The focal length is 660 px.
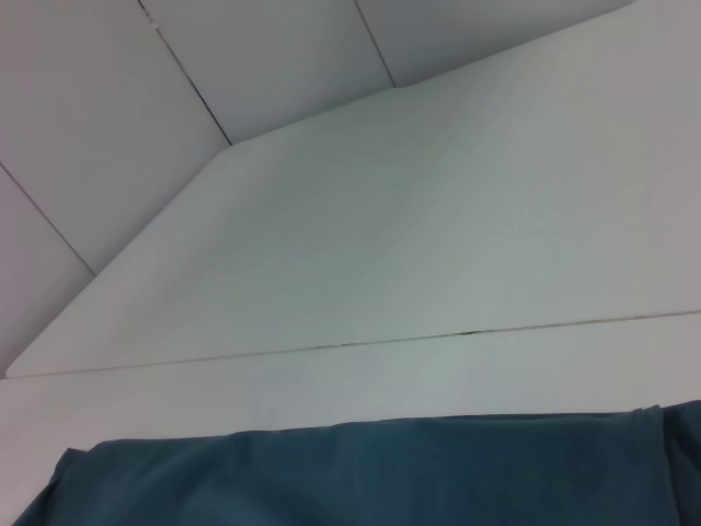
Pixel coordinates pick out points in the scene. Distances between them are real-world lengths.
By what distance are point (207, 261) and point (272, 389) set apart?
353 millimetres

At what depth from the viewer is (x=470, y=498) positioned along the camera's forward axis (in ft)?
1.189

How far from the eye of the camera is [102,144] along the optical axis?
108.9cm

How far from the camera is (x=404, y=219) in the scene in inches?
26.90

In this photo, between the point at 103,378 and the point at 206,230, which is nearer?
the point at 103,378

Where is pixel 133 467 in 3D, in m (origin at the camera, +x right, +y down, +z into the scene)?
(-0.184, 0.166, 0.551)

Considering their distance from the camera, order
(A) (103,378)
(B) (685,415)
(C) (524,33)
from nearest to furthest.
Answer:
(B) (685,415)
(A) (103,378)
(C) (524,33)

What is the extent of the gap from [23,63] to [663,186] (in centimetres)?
89.8

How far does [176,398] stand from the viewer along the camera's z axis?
0.617 metres

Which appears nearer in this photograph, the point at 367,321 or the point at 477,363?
the point at 477,363

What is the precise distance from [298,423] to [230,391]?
0.108m

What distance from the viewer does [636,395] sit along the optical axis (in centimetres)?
37.2

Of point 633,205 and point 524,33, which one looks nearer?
point 633,205

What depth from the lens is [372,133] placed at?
946 millimetres

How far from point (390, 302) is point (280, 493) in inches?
7.55

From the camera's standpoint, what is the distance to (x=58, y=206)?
1.026 m

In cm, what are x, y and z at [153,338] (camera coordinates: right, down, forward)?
(-22.9, 8.2, 75.3)

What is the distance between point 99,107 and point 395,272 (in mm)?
712

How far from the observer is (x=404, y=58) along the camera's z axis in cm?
103.8

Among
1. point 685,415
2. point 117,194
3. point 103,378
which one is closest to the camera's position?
point 685,415

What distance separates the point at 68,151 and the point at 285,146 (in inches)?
13.25

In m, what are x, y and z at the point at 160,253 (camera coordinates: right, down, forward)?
(-0.290, -0.017, 0.983)

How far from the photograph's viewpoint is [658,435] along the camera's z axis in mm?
330
